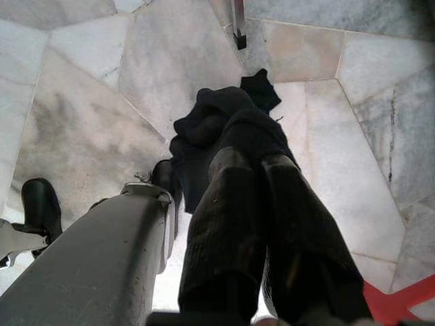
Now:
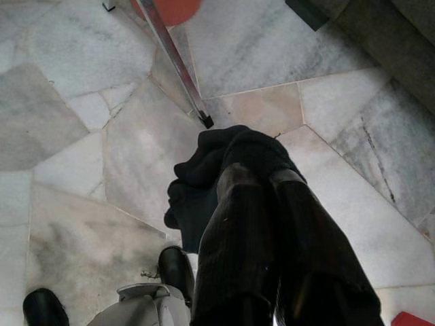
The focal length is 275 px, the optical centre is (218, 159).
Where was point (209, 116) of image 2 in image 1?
[244, 36]
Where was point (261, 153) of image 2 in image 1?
on the gripper
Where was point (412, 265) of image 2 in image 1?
[381, 241]
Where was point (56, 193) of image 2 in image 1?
[69, 65]
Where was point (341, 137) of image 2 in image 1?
[366, 103]
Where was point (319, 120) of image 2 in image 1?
[352, 79]
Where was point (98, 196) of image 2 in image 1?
[110, 82]
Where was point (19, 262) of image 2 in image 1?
[18, 120]
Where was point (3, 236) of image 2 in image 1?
[7, 90]
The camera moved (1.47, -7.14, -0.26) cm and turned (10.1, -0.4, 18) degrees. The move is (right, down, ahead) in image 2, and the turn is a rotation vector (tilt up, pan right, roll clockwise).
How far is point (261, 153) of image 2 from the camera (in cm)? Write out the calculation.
Match in image 1: it moves with the camera, so can't triangulate
Estimated depth ≈ 10.3 cm
